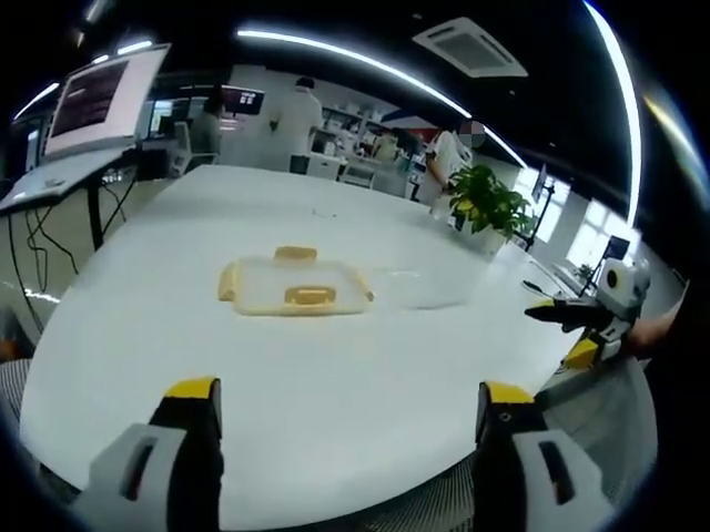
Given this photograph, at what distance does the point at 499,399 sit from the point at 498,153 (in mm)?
6861

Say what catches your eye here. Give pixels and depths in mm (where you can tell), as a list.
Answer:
- monitor (94, 98)
- potted plant (488, 205): 722 mm
- container (294, 285)
- tabletop (333, 366): 221 mm

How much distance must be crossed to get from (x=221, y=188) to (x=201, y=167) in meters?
0.400

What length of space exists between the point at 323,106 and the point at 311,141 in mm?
2791

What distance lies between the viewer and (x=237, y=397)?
16.0cm

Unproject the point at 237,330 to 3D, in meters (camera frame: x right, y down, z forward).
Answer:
(-0.118, 0.059, 0.219)

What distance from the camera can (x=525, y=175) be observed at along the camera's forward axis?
171.51 inches

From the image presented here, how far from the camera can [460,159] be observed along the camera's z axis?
152.1cm

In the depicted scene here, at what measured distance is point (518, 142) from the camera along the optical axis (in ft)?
12.618

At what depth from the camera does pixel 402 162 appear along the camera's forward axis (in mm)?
4104

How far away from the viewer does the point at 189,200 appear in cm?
46.5

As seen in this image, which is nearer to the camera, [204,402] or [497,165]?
[204,402]

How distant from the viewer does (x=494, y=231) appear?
2.416 ft

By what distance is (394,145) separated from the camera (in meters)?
4.058

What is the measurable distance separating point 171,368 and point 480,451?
23.1cm

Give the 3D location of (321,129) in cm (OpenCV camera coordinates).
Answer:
(-70.1, -333.8, 460.2)

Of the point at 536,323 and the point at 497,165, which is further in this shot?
the point at 497,165

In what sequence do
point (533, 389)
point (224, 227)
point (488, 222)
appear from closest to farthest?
point (533, 389) < point (224, 227) < point (488, 222)
